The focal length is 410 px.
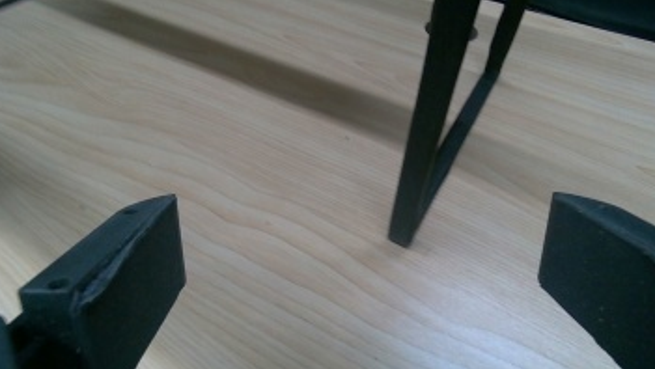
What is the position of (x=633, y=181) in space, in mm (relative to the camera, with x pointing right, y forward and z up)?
(191, 254, 2)

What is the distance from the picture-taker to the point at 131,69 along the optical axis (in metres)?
0.324

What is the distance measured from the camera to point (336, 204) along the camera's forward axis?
0.776 ft

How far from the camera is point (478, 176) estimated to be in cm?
25.3

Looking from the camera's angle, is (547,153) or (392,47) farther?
(392,47)

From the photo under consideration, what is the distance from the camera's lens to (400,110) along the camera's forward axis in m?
0.296

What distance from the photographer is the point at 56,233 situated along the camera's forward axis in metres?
0.217

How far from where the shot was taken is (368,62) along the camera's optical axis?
13.31 inches

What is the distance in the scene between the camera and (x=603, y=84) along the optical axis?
0.325m

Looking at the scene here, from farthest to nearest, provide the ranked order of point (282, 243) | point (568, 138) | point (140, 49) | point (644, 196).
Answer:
point (140, 49) > point (568, 138) > point (644, 196) > point (282, 243)

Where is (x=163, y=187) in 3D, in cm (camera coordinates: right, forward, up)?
(-9.9, 24.1, -0.2)

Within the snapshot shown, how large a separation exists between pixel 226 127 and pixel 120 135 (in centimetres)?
7.1

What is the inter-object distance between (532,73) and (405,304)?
0.241 m

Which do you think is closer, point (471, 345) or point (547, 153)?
point (471, 345)

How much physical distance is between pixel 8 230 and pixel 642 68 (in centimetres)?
47.5

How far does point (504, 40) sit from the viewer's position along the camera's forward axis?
306mm

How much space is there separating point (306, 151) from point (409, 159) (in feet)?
0.347

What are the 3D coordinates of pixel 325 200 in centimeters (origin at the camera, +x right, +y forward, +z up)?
(-0.1, 23.8, -0.9)

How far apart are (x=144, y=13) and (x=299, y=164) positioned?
0.257 m

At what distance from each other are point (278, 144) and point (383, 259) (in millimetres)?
107

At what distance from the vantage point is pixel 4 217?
22.4 centimetres

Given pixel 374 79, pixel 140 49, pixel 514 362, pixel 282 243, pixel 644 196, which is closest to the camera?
pixel 514 362

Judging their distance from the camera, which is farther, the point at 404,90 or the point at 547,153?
the point at 404,90
